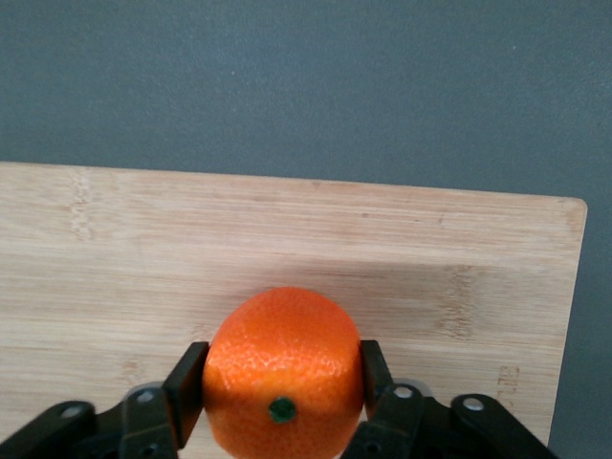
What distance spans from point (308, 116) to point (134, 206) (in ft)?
0.31

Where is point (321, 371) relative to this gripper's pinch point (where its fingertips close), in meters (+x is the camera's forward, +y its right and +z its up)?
(-0.037, 0.015, 0.015)

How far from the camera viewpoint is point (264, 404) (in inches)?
4.87

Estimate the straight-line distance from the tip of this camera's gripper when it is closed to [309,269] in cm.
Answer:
4.8

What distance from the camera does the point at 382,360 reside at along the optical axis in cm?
13.7

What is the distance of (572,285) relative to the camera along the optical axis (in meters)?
0.18

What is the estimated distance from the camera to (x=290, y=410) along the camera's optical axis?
12.3cm

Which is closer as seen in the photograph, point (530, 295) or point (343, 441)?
point (343, 441)

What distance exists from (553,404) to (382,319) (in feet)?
0.33

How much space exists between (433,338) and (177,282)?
0.13 metres

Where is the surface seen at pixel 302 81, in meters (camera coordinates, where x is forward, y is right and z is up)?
(0.179, -0.003, 0.074)

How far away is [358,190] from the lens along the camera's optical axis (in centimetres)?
17.4

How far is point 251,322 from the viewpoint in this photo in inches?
5.36

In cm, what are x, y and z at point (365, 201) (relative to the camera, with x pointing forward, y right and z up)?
(17.4, 2.7, 1.5)

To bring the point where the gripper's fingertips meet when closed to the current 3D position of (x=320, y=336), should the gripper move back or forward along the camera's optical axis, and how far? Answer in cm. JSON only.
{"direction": "back", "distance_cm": 3.0}

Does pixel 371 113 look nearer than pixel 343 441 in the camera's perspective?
No

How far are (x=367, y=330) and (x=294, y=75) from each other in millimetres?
129

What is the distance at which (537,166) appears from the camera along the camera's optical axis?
183 mm

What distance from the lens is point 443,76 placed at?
0.585 ft

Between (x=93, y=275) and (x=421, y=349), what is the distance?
16.5 centimetres

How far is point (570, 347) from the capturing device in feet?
0.64

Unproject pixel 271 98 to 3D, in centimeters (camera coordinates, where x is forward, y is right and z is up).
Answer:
(18.0, -1.8, 6.6)

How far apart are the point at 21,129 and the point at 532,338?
0.27m

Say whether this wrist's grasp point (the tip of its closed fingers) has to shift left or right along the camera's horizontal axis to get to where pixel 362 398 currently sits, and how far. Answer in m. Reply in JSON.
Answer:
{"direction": "right", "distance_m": 0.031}

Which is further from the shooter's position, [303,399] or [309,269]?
[309,269]
